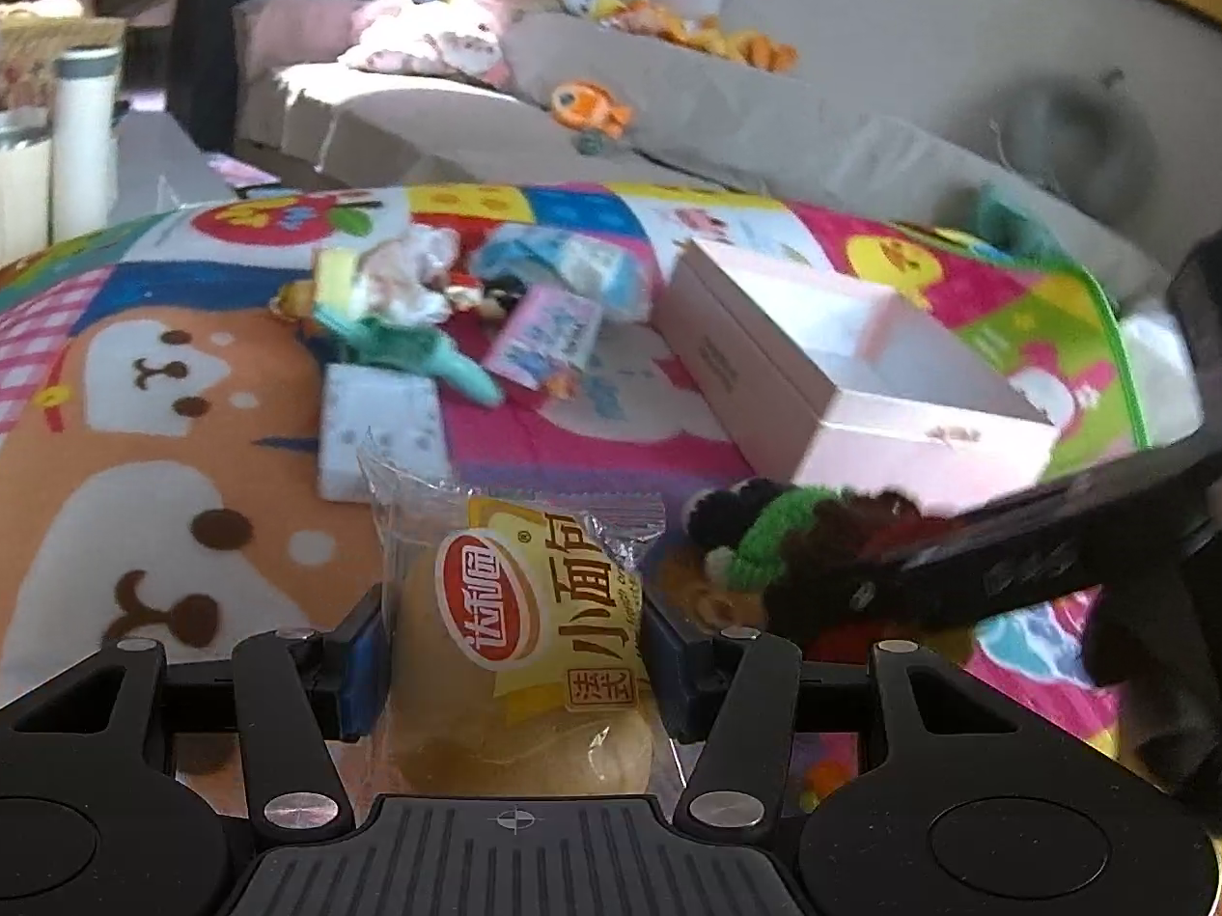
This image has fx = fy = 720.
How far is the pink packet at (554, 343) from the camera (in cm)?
36.8
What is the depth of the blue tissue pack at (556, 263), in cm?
45.9
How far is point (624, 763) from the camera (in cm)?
11.3
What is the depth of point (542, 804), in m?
0.062
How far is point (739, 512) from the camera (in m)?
0.259
